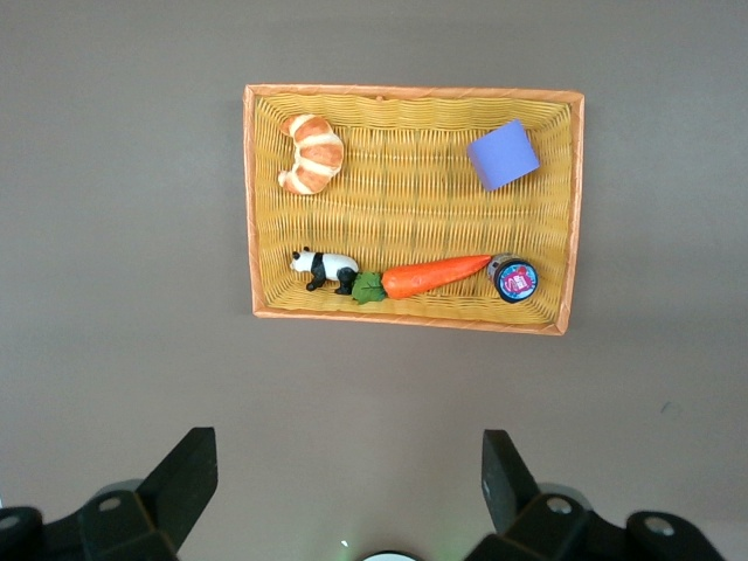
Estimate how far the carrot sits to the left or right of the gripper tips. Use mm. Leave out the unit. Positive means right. +43
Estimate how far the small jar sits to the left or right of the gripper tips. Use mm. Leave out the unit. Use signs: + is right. +165
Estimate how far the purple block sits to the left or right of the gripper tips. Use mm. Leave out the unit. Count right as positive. +154
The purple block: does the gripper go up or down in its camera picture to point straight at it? up
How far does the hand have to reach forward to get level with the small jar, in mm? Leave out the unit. 363
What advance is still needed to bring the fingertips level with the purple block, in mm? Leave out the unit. 373
